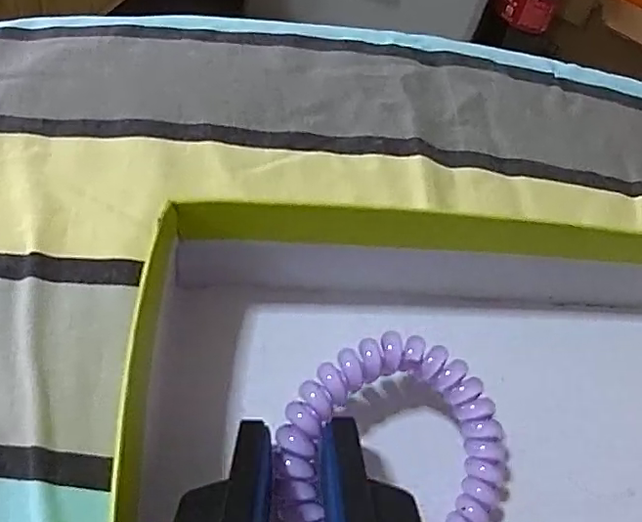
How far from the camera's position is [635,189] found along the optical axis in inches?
8.11

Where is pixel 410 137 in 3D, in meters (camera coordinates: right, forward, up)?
(0.030, 0.194, 0.041)

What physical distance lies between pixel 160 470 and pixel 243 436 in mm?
24

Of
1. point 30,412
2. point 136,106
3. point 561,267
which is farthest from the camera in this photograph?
point 136,106

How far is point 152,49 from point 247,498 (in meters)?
0.164

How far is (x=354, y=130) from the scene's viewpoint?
0.628ft

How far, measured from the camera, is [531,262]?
0.148 m

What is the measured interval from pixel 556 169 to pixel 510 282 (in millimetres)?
71

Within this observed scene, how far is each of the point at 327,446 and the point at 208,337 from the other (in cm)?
4.3

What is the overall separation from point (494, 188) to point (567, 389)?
0.071m

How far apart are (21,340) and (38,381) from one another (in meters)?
0.012

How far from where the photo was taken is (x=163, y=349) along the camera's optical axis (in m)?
0.126

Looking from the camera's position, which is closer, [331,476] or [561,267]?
[331,476]

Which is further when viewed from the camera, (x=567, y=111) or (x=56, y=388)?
(x=567, y=111)

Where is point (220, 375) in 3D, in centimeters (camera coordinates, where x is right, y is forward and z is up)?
(-2.3, 13.6, -2.6)

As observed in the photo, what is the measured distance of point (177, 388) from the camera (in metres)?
0.129

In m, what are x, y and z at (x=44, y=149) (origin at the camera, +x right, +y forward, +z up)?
(-0.083, 0.166, 0.035)

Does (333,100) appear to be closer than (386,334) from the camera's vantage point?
No

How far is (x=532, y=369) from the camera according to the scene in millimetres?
151

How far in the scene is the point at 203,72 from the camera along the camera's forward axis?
0.195m

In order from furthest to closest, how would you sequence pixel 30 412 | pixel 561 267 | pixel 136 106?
pixel 136 106 > pixel 561 267 > pixel 30 412

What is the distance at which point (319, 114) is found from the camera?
0.631 ft

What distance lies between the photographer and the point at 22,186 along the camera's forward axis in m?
0.158
